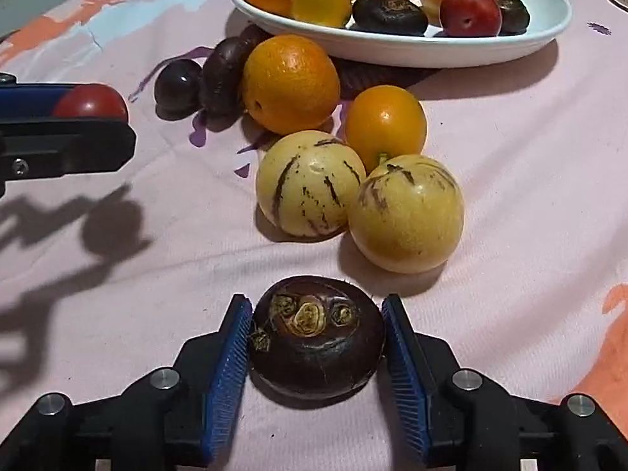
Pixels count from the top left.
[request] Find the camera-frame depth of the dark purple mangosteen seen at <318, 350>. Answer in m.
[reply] 0.101 metres.
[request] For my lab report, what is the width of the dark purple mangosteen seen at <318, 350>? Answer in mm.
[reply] 37 millimetres.
